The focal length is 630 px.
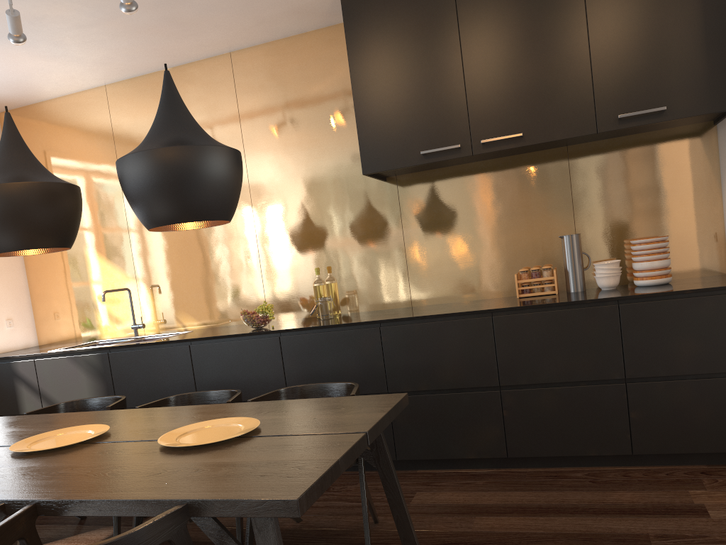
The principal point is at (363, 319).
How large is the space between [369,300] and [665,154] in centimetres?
200

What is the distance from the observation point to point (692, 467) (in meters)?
3.13

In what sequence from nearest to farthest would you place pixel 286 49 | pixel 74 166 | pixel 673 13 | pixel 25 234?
pixel 25 234 → pixel 673 13 → pixel 286 49 → pixel 74 166

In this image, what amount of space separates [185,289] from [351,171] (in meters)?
1.56

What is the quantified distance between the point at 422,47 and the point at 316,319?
5.80ft

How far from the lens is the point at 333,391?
9.79 feet

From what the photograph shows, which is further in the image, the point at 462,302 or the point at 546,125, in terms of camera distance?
the point at 462,302

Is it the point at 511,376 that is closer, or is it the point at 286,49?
the point at 511,376

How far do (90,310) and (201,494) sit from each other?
387 centimetres

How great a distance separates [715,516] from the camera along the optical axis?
8.47ft

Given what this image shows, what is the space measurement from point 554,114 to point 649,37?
57cm

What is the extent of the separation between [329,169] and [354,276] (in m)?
0.74

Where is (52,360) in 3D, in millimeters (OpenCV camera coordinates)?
(-2128, 277, 4291)

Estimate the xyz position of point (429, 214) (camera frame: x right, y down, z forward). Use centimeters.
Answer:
(43, -68, 408)

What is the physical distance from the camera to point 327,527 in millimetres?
2966

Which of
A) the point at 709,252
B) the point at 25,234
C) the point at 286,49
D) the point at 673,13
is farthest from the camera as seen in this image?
the point at 286,49

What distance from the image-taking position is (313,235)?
14.3ft

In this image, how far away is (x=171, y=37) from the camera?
3980 millimetres

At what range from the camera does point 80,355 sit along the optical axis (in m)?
4.24

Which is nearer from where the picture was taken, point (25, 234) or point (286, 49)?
point (25, 234)

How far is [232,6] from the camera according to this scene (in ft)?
12.0

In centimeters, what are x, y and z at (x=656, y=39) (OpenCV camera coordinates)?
(147, -141, 315)

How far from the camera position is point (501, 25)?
132 inches
